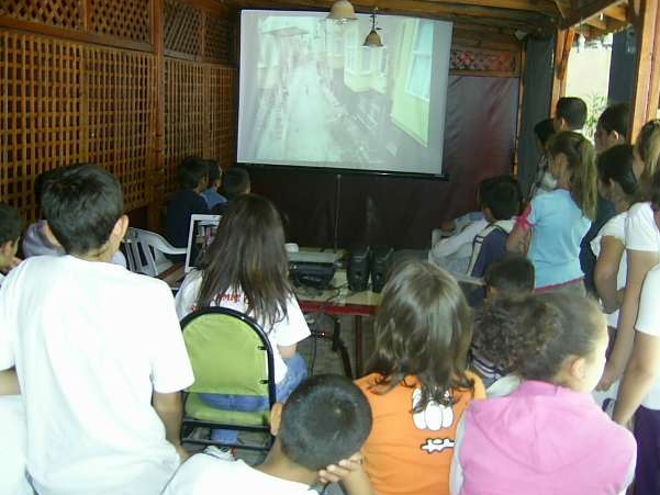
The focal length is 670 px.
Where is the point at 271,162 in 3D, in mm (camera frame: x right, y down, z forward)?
(-559, -813, 6476)

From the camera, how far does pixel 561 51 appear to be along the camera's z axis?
540cm

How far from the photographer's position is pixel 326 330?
452cm

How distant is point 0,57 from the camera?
304 cm

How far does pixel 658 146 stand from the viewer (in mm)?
2108

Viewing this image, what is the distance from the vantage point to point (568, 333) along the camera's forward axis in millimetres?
1319

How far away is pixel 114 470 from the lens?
1.40 metres

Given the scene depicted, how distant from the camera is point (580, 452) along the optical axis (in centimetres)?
123

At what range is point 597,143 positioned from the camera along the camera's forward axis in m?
3.36

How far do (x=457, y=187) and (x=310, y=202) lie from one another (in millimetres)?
1528

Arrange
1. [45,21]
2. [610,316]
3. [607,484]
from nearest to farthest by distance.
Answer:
1. [607,484]
2. [610,316]
3. [45,21]

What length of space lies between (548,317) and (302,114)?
531cm

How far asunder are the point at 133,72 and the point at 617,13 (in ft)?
11.1

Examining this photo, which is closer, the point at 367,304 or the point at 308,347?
the point at 367,304

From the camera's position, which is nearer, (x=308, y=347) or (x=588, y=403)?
(x=588, y=403)

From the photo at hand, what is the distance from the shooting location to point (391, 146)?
6.39m

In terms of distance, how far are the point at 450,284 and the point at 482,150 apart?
5.60 meters

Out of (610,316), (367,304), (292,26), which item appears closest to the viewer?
(610,316)

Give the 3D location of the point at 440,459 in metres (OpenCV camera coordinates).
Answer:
(0.24, 0.46, 1.46)

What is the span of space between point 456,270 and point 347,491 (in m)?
2.44

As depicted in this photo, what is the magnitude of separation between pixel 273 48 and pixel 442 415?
209 inches

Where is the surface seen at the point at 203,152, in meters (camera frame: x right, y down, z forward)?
(-1.09, -0.83, 5.84)

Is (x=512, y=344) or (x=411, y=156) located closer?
(x=512, y=344)
